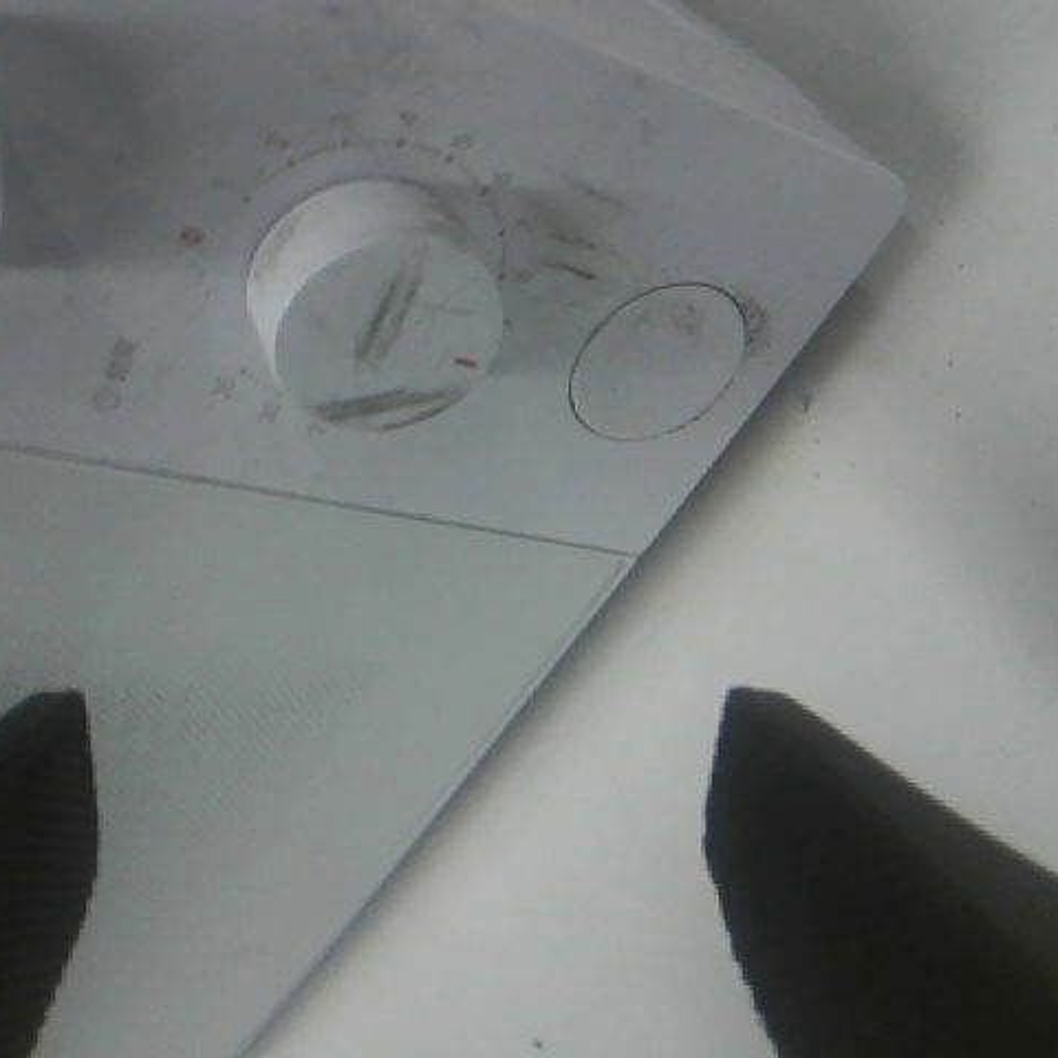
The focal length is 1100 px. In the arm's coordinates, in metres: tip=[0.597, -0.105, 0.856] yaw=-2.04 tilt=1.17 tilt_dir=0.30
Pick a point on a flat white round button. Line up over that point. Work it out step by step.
Flat white round button: pixel (662, 364)
Spot straight below the gripper: (1020, 819)
Gap right in the picture: about -0.023 m
Gap up in the picture: about 0.080 m
Picture right, in the arm's axes = (cos(yaw), sin(yaw)) = (cos(-2.04), sin(-2.04)) = (-0.452, -0.892)
Picture up, in the arm's axes = (-sin(yaw), cos(yaw)) = (0.892, -0.452)
Move = gap right * picture right + gap up * picture up = -0.023 * (-0.452, -0.892) + 0.080 * (0.892, -0.452) = (0.082, -0.016) m
New position = tip + move = (0.597, -0.105) + (0.082, -0.016) = (0.679, -0.121) m
Distance to move = sqrt(0.082^2 + (-0.016)^2) = 0.084 m
Lined up before moving (within 0.02 m)? 0.084 >= 0.02, so no
